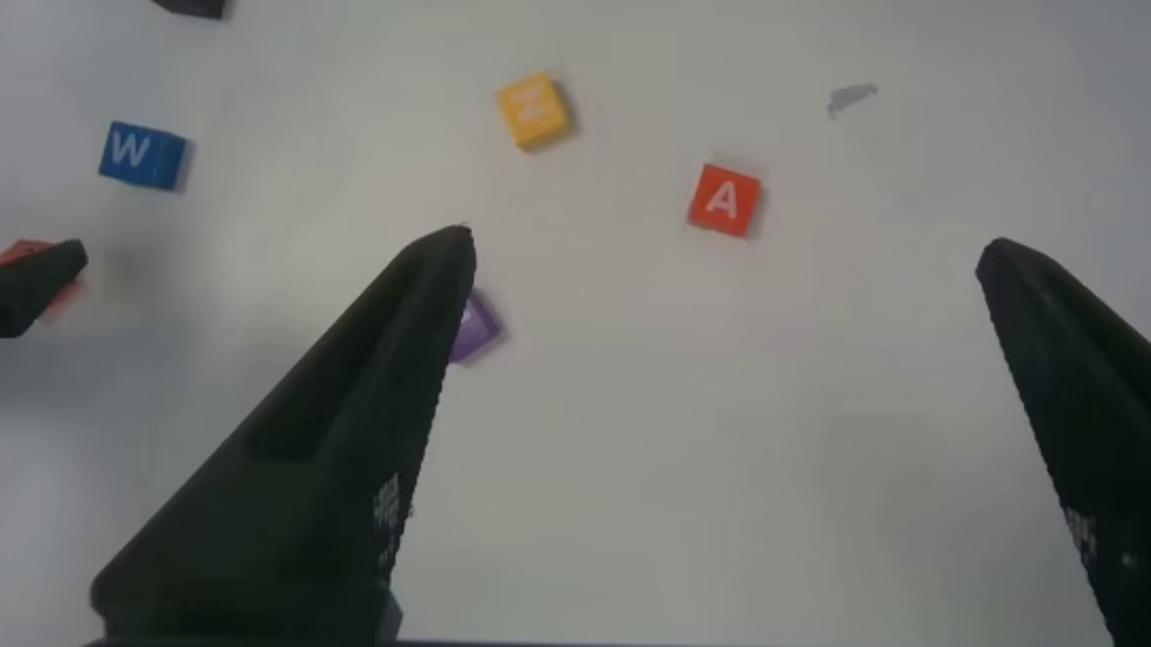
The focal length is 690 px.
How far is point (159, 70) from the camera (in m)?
0.366
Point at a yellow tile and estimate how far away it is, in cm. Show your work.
Position in the image: (534, 111)
Edges: (520, 81), (547, 140)
Apparent size = √((547 − 520)² + (140 − 81)²) = 65 px
True size ≈ 3.3 cm
Distance from the camera = focal length × true size ÷ apparent size = 690 × 3.3 ÷ 65 = 35.0 cm
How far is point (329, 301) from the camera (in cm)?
35.8
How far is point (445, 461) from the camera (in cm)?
35.2
